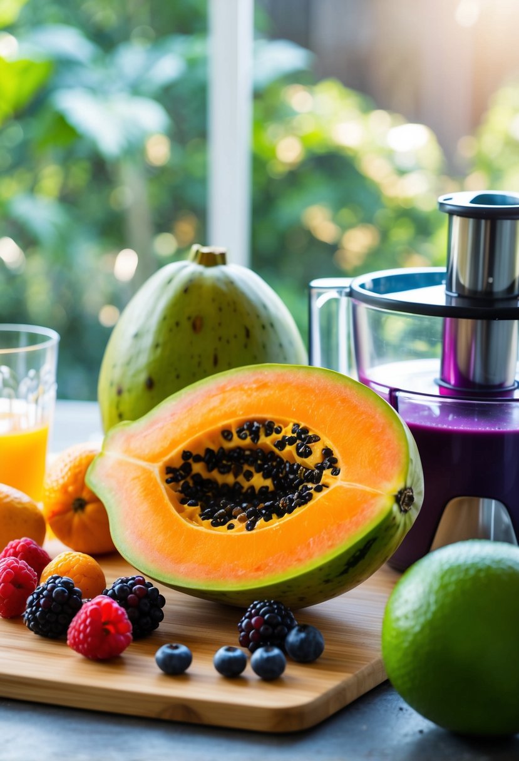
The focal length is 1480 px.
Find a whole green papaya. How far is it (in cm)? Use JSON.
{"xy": [191, 333], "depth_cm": 78.2}
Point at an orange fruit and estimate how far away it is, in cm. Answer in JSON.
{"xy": [75, 503], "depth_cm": 74.2}
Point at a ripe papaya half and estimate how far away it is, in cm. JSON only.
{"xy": [260, 485], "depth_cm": 70.4}
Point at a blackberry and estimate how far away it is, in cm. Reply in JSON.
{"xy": [52, 606], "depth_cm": 65.0}
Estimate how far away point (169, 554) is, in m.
0.67
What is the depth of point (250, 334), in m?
0.79
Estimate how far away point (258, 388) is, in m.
0.70
